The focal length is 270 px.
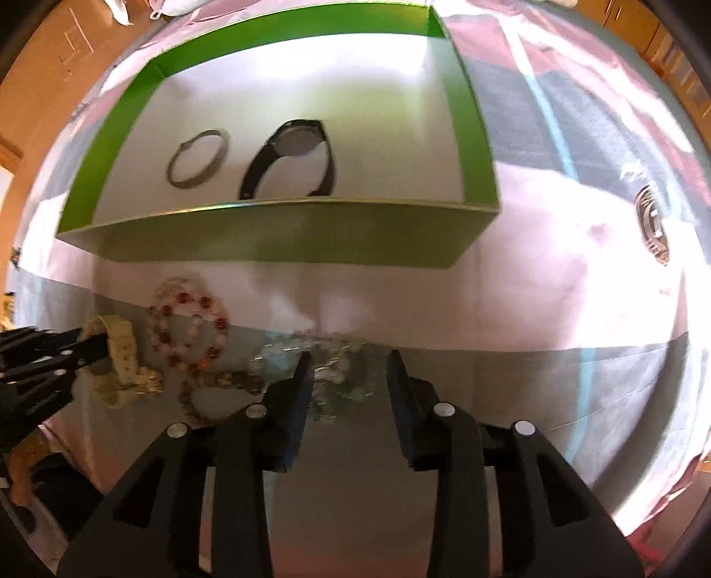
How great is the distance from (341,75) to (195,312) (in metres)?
0.225

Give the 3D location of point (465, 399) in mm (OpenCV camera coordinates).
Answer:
(64, 61, 135)

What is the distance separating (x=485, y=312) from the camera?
0.143 meters

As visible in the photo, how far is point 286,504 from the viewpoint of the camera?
13.0 centimetres

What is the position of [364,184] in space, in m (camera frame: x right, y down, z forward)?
(0.009, -0.067, 0.163)

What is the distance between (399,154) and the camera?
6.54 inches

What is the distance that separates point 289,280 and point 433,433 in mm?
116

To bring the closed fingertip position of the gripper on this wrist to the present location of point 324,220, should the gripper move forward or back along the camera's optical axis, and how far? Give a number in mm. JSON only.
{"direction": "back", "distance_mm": 31}

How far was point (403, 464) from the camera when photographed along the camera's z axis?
0.429 ft

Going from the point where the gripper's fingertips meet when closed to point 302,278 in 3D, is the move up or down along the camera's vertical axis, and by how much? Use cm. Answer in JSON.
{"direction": "up", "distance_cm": 4.3}

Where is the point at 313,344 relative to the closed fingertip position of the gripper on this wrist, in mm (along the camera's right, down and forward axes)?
(-22, -6, 19)

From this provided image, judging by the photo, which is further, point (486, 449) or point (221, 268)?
point (221, 268)

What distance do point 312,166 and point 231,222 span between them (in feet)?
0.298

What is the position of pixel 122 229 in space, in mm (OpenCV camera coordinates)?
(-118, -32, 102)

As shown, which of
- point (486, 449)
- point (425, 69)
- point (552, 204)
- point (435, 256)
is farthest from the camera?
point (425, 69)

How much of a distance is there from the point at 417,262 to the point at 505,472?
10.9 centimetres

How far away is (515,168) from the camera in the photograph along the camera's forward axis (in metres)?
0.159

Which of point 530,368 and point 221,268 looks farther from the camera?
point 221,268

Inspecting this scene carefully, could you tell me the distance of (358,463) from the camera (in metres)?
0.133

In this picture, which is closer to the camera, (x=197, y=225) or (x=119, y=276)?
(x=197, y=225)

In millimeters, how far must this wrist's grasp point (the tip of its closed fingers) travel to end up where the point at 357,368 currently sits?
16

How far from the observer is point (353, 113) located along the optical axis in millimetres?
176

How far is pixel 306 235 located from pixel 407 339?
0.076 metres

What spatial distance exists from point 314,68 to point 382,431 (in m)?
0.294

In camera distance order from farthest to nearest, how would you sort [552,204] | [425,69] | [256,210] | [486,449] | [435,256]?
[425,69] > [552,204] > [435,256] > [256,210] > [486,449]

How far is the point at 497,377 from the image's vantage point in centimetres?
13.6

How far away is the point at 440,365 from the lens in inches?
5.53
